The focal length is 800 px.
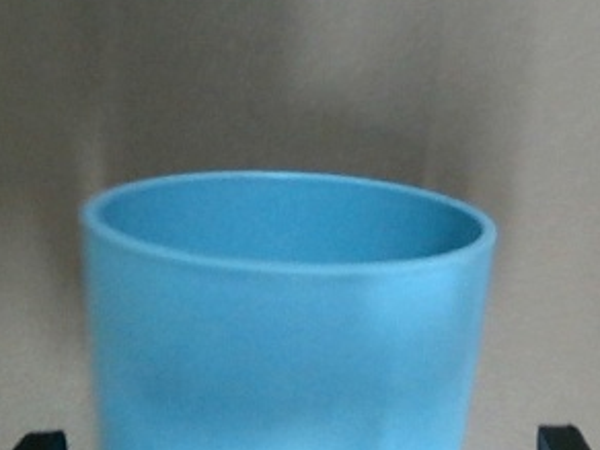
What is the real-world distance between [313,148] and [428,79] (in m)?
0.032

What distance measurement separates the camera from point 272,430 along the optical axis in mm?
136

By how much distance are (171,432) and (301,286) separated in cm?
3.5

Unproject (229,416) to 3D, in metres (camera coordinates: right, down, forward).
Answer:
(-0.012, 0.032, 0.136)

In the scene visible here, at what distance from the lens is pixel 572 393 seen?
0.198 meters

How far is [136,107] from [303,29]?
0.042 meters

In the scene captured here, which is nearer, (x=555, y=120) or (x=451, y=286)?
(x=451, y=286)

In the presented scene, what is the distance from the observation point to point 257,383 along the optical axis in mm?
133

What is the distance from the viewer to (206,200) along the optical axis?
7.04 inches

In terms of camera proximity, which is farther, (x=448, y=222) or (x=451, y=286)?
(x=448, y=222)

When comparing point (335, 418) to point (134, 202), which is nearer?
point (335, 418)

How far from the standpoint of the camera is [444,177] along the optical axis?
191 millimetres

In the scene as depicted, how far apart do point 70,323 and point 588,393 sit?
0.419 feet

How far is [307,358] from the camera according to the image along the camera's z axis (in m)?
0.133

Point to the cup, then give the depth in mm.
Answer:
(282, 393), 134 mm

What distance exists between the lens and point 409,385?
146 mm

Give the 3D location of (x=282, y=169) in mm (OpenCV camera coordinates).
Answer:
(-4, -13, 191)

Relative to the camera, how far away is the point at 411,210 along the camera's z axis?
7.21 inches
